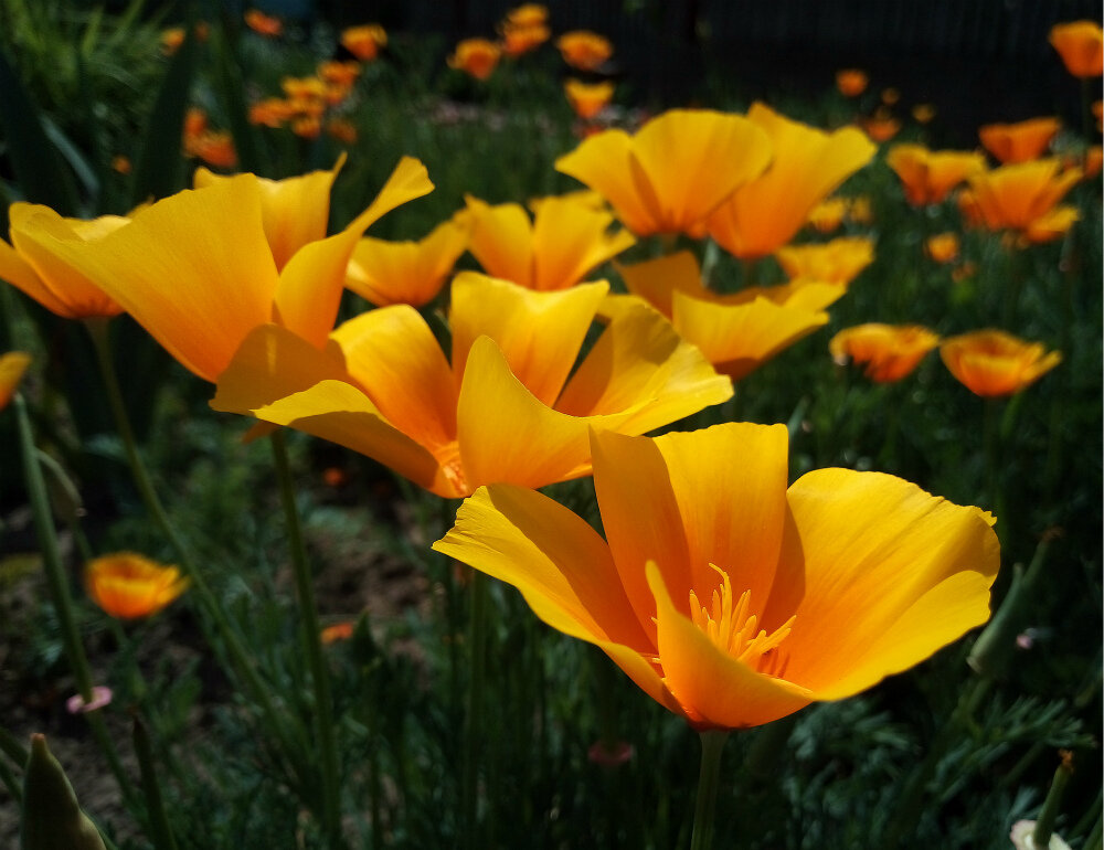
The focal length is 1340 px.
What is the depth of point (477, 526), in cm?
15.7
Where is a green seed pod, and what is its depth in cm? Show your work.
Pixel: (53, 806)
Edge pixels: (31, 735), (69, 849)
Span in the image = √((69 − 31)² + (849 − 735)²) = 120 px
Actual span ≈ 1.5 cm
Distance from the camera = focal length × actual span / span in the image = 1340 × 1.5 / 120 = 16.8 cm
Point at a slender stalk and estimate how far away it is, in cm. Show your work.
Pixel: (310, 643)
Edge pixels: (280, 431), (340, 845)
Span in the image = √((340 − 280)² + (845 − 431)²) = 418 px
Actual span ≈ 6.5 cm
Distance from the camera = focal length × actual span / span in the image = 1340 × 6.5 / 418 = 20.8 cm
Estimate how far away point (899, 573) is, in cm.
16.7
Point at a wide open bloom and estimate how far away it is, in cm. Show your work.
Pixel: (738, 569)
Edge pixels: (437, 542), (985, 595)
Span in the image = √((985 − 437)² + (595 − 542)²) = 551 px
Actual span ≈ 7.0 cm
Distance from the camera = focal length × actual span / span in the image = 1340 × 7.0 / 551 = 17.0 cm
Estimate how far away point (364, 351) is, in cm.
20.8
